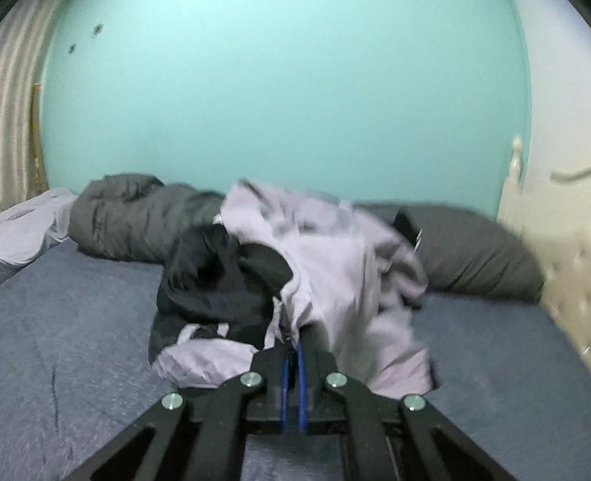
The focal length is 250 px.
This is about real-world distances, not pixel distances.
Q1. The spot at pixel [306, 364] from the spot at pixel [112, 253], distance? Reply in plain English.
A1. roughly 864 millimetres

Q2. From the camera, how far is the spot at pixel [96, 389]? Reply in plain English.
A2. Depth: 297 millimetres.

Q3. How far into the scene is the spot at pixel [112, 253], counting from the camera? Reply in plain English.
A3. I'd say 693 millimetres.

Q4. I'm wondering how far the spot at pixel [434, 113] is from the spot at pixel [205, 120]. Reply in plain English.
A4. ~846 millimetres

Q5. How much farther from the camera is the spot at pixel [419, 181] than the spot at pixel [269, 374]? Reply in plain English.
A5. Estimated 775 millimetres.

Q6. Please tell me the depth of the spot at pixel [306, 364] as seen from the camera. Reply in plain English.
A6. Depth: 93 millimetres.

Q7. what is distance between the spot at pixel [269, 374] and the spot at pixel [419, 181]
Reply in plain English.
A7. Approximately 952 millimetres.

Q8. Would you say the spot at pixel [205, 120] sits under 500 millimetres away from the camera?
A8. no

